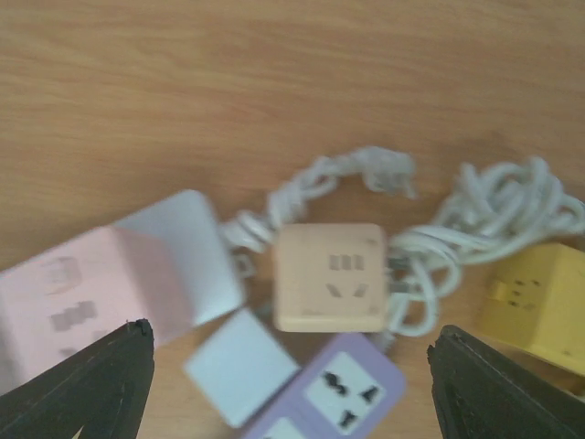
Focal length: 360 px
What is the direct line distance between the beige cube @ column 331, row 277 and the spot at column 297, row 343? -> The real-world distance between the beige cube @ column 331, row 277 and the spot at column 297, row 343 is approximately 72 mm.
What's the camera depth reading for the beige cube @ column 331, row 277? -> The camera is separated from the beige cube @ column 331, row 277 by 187 mm.
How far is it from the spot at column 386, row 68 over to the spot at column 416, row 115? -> The distance of the spot at column 386, row 68 from the spot at column 416, row 115 is about 43 mm.
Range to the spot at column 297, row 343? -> The distance from the camera to the spot at column 297, row 343 is 235 mm.
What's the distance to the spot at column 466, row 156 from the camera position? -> From where the picture was taken, the spot at column 466, row 156 is about 253 mm away.
